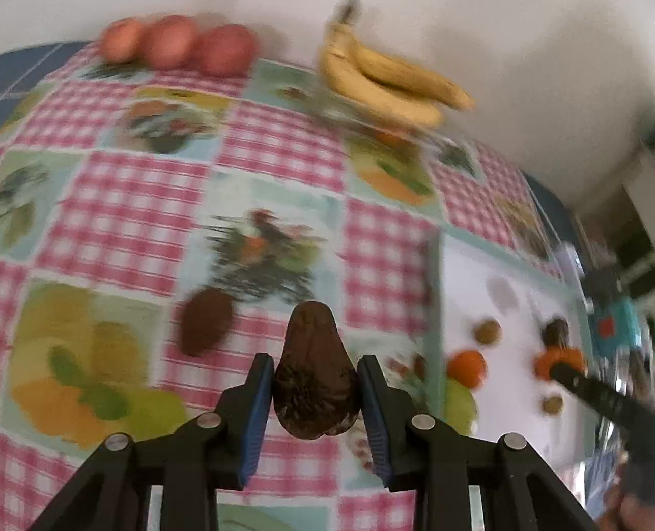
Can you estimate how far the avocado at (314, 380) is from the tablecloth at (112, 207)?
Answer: 208 millimetres.
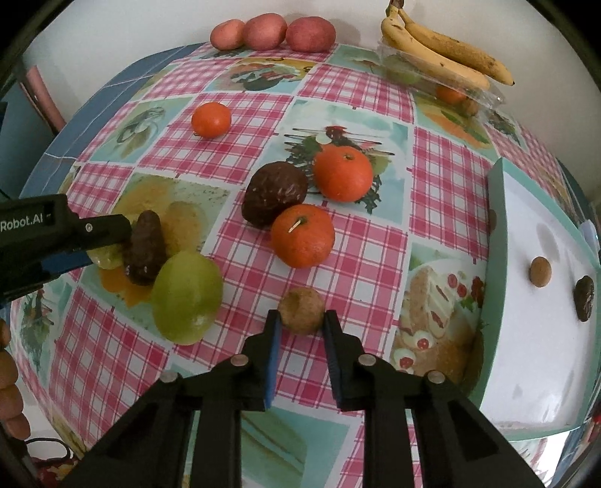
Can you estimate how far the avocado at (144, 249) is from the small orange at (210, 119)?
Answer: 119 millimetres.
